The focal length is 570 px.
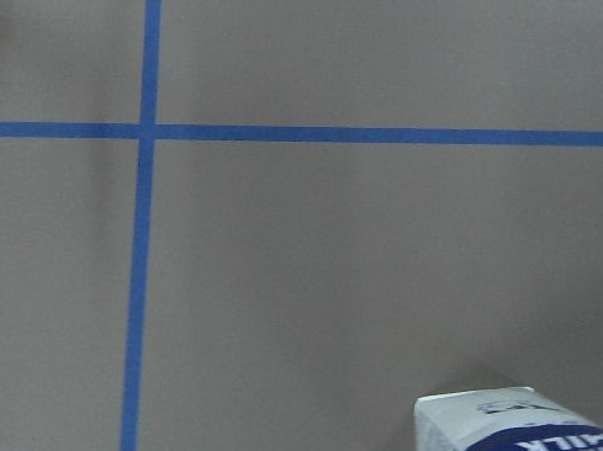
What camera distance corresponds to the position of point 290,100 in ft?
1.215

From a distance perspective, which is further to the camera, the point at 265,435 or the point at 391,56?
the point at 391,56

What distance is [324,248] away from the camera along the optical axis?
0.360 meters

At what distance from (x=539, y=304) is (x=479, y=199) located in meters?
0.077

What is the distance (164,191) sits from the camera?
1.198 ft

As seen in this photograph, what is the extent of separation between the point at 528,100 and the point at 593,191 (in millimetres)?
73

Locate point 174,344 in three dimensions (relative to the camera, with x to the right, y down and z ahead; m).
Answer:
(-0.077, 0.073, 0.355)

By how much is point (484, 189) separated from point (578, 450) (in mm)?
185

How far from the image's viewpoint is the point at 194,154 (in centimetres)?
36.8

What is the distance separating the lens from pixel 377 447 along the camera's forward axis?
0.346 m

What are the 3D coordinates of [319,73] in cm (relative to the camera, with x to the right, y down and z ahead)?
(1.2, -9.9, 37.2)

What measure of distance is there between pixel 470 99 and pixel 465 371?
0.174 metres

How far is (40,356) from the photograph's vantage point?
0.355 meters

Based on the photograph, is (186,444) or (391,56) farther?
(391,56)

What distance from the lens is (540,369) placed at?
349 millimetres

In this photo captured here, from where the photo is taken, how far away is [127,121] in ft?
1.215

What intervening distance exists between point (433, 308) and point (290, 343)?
0.300 feet

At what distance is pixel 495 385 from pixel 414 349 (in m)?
0.054

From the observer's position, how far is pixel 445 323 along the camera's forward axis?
353mm

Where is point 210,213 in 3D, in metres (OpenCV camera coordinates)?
(-0.057, -0.007, 0.363)
